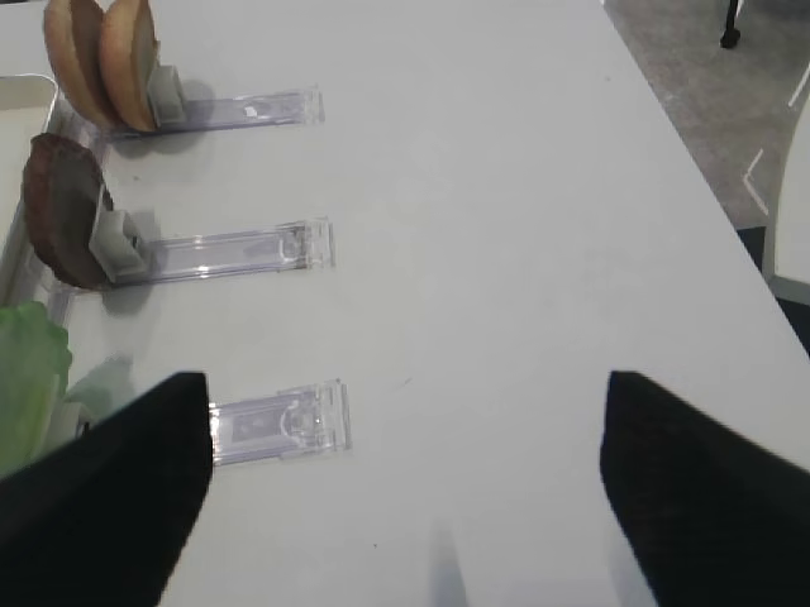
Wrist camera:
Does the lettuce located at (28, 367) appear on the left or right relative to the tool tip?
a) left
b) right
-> a
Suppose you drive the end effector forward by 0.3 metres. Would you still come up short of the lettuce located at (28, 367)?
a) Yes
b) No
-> b
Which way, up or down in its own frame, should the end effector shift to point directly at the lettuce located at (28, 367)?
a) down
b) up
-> a
